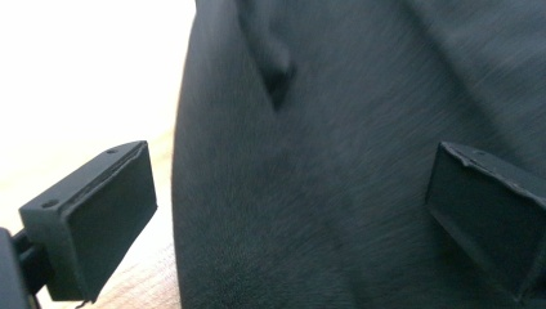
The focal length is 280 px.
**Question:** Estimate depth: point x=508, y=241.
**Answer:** I'd estimate 6.5 cm.

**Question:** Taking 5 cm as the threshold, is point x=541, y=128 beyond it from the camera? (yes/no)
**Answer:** yes

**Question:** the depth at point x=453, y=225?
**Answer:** It's about 8.2 cm away.

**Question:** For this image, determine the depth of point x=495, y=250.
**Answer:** It's about 6.9 cm away.

